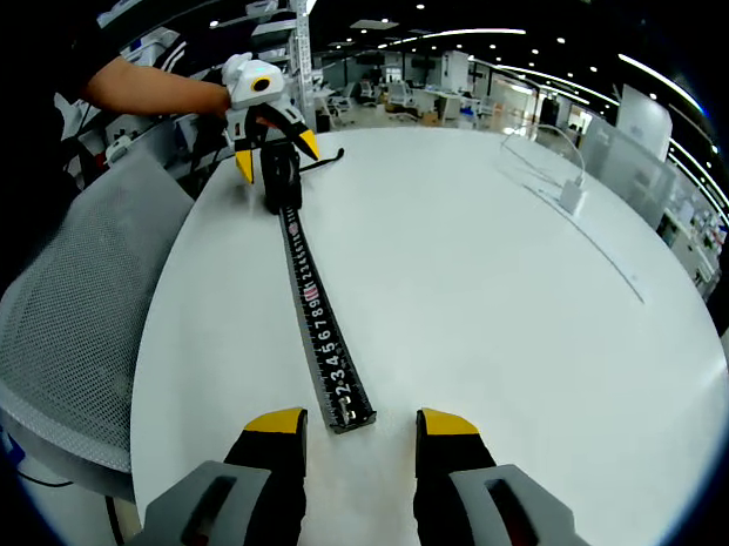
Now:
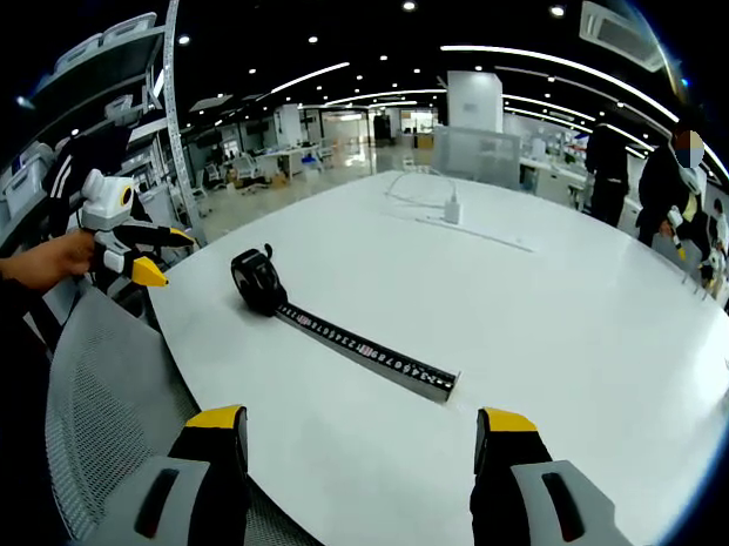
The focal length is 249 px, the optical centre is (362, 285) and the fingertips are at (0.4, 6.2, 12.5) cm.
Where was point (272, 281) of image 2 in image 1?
[287, 174]
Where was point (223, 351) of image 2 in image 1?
[214, 232]
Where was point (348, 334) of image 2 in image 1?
[311, 263]
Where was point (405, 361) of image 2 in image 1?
[335, 336]
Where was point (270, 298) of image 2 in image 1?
[283, 194]
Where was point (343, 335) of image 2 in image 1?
[307, 262]
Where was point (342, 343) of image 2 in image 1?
[299, 270]
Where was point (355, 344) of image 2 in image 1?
[308, 278]
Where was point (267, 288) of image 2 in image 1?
[278, 182]
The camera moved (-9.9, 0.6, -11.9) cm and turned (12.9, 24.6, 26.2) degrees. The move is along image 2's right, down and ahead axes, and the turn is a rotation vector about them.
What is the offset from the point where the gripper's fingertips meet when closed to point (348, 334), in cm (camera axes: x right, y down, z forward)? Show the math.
In image 1: (311, 263)
Lens distortion: small
Corrected for the turn = (311, 263) rotated by (-12.9, -24.6, -26.2) degrees = (190, 379)
Disparity in x = 190 - 348 = -158 px
Pixels from centre = 190 - 362 = -172 px
Depth = (focal length * move right - pixels from centre * move ahead) / disparity = (249 * (-9.9) - (-172) * (-11.9)) / (-158) = (-2465.1 - 2046.8) / (-158) = -4511.9 / (-158) = 28.6 cm
Right of the camera = (x - centre x) * depth / focal length = (348 - 362) * 28.6 / 249 = -1.6 cm
Down from the camera = (y - centre y) * depth / focal length = (334 - 285) * 28.6 / 249 = 5.6 cm
From the fingertips = (right, down, depth) - fingertips = (-1.6, 5.6, 28.6) - (0.4, 6.2, 12.5) = (-2.0, -0.6, 16.1) cm
Is that point where the fingertips would close? no
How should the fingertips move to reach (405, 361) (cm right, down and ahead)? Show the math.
In image 1: (335, 336)
Lens distortion: small
Corrected for the turn = (335, 336) rotated by (-12.9, -24.6, -26.2) degrees = (258, 445)
Disparity in x = 258 - 405 = -147 px
Pixels from centre = 258 - 362 = -104 px
Depth = (focal length * move right - pixels from centre * move ahead) / disparity = (249 * (-9.9) - (-104) * (-11.9)) / (-147) = (-2465.1 - 1237.6) / (-147) = -3702.7 / (-147) = 25.2 cm
Right of the camera ≈ 4.5 cm
Down from the camera ≈ 7.9 cm
From the fingertips = (right, down, depth) - fingertips = (4.5, 7.9, 25.2) - (0.4, 6.2, 12.5) = (4.1, 1.7, 12.7) cm
Is that point where the fingertips would close? no
